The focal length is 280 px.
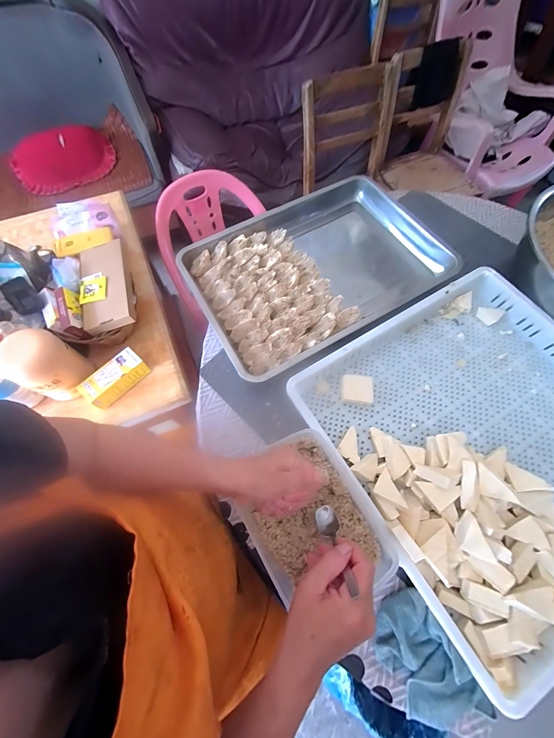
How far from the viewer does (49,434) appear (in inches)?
10.79

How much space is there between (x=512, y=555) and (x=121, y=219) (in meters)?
1.207

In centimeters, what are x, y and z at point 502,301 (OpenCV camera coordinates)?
(43.0, -13.0, 53.1)

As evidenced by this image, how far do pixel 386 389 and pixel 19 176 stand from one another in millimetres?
1773

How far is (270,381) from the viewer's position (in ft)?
1.674

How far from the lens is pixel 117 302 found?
60.0 cm

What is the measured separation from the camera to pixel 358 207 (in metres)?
0.680

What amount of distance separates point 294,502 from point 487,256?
670mm

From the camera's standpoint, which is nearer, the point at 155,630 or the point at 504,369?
the point at 155,630

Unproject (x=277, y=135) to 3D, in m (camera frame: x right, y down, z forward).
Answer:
(0.003, -1.180, 1.405)

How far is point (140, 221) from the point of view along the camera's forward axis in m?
1.320

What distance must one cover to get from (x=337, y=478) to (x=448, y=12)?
6.108 ft

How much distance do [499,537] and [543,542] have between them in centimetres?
6.5

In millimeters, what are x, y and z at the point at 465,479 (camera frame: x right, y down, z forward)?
(258, 151, 382)

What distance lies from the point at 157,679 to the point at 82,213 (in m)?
0.957

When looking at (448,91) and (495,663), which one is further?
(448,91)

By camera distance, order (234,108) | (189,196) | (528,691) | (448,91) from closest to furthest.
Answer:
(528,691), (189,196), (448,91), (234,108)

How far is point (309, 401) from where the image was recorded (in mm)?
494

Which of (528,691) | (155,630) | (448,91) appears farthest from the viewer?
(448,91)

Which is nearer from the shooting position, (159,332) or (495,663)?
(495,663)

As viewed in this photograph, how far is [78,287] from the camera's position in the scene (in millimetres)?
633

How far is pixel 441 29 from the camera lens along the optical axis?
3.740ft

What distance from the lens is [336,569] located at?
0.286 m
